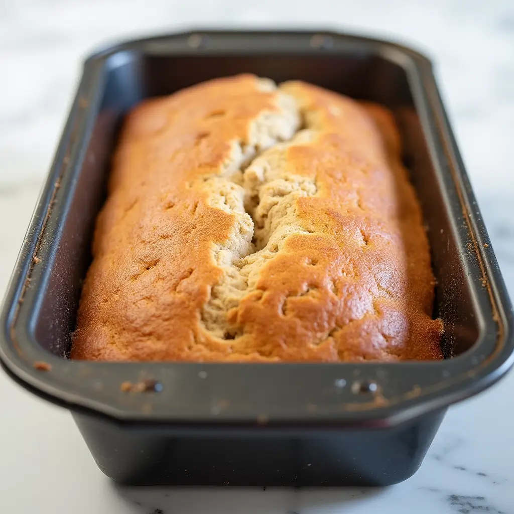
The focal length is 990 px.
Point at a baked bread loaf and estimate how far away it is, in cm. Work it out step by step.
Position in the image: (258, 234)
Opposite edges: (94, 236), (423, 231)
Span in the image = sqrt((423 - 94)^2 + (236 - 231)^2) = 329 px
True span: about 11.2 cm
Distance from the camera = focal length * true span / span in the image = 990 * 11.2 / 329 = 33.7 cm
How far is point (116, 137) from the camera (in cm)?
41.4
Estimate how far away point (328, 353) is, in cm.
30.2
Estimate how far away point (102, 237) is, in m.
0.359
